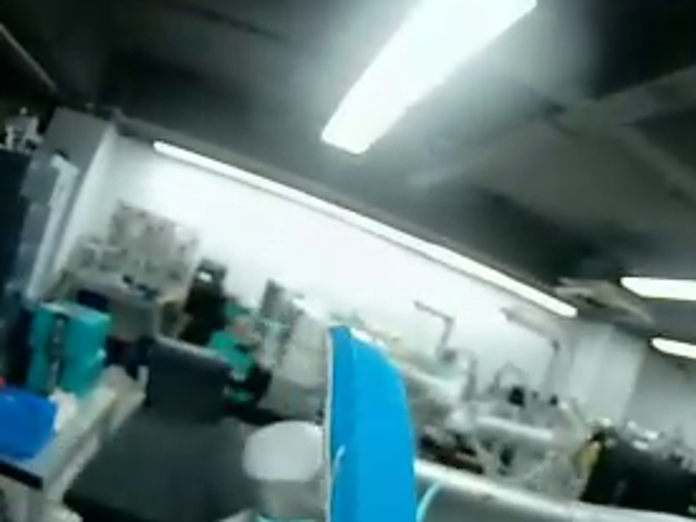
Please tell me the depth of pixel (x=74, y=49) as seen from the camera.
A. 1.88 meters
B. 7.70 meters
C. 4.81 meters
D. 3.01 meters
C

What's the distance to pixel (x=238, y=440) from the camera position?
A. 2.05 meters
B. 3.37 meters
A

Is pixel (x=654, y=23) nearer than 5.3 meters to the camera or not?
A. No
B. Yes
B

